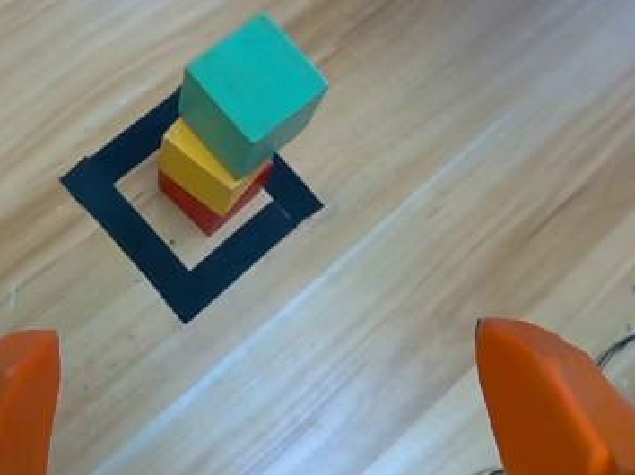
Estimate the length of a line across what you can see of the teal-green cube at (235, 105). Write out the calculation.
Actual span ≈ 5.2 cm
Endpoints: (199, 136), (300, 52)
Apparent span = sqrt((300 - 199)^2 + (136 - 52)^2) = 131 px
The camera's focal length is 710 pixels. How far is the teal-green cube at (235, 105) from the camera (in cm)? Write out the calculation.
Depth = focal length * actual span / apparent span = 710 * 5.2 / 131 = 28.2 cm
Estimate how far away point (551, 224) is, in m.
0.402
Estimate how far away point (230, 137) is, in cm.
27.5
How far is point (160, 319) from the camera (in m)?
0.368
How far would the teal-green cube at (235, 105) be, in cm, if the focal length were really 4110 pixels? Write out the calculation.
Depth = focal length * actual span / apparent span = 4110 * 5.2 / 131 = 163.1 cm
